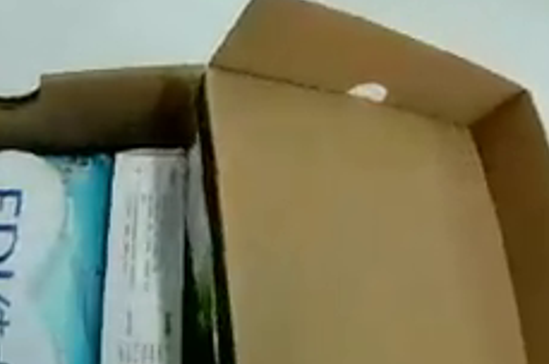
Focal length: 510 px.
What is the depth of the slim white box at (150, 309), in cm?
17.4
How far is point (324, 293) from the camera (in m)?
0.161
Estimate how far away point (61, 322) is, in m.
0.166
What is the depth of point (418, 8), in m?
0.340
